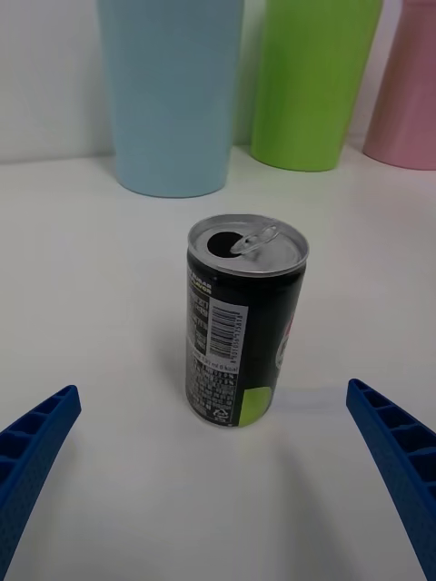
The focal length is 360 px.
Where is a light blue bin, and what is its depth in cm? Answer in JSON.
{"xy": [172, 83], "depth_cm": 36.7}
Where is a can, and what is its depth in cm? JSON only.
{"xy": [244, 287], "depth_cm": 13.9}
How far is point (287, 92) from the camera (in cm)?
50.5
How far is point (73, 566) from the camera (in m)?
0.14
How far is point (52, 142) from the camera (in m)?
0.52
